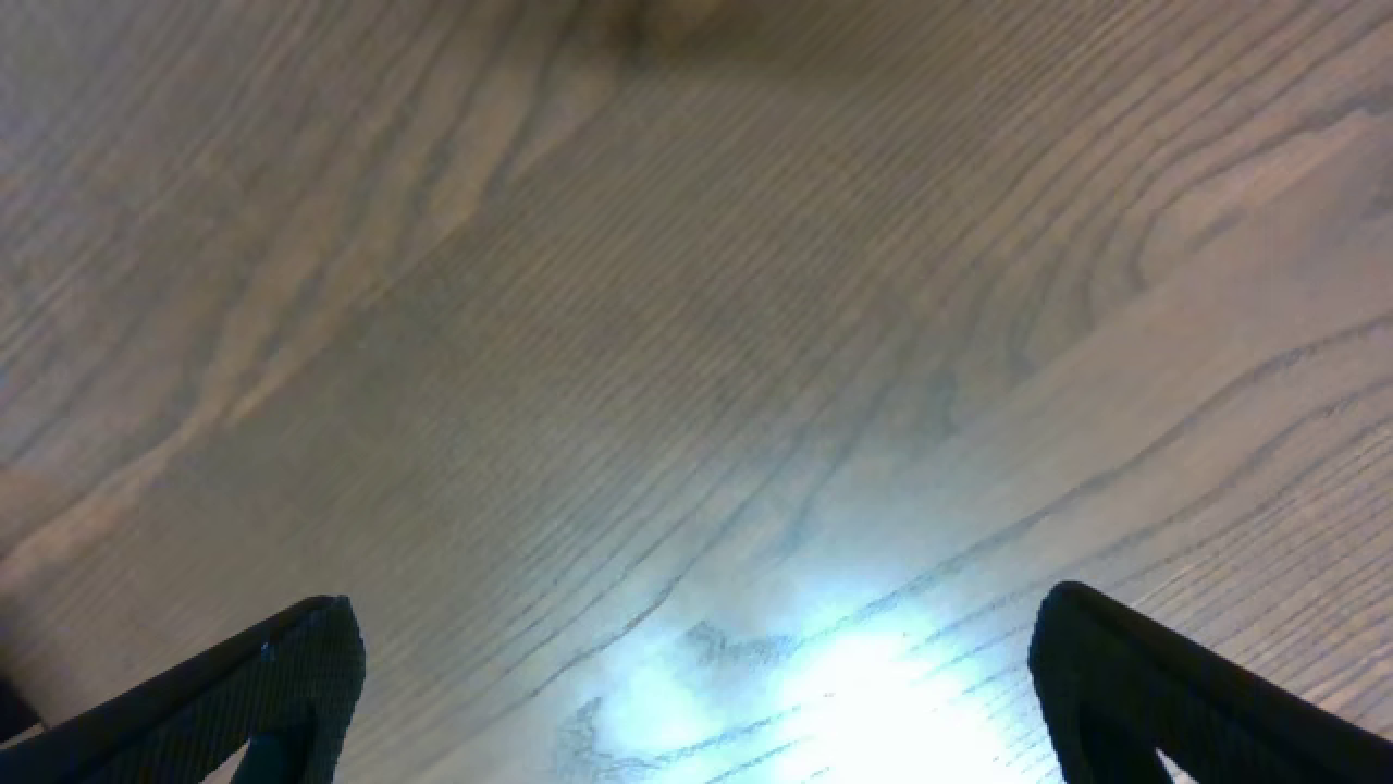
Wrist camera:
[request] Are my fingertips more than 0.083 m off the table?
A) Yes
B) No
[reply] A) Yes
